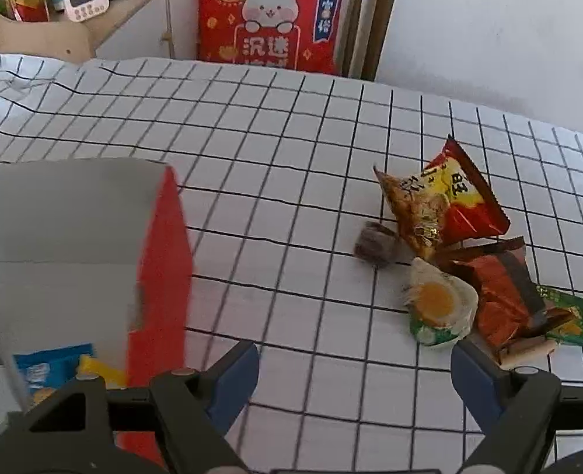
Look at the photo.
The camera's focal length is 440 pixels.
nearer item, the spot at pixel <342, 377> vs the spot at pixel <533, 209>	the spot at pixel <342, 377>
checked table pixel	<273, 159>
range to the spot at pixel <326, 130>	408 mm
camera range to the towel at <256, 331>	not visible
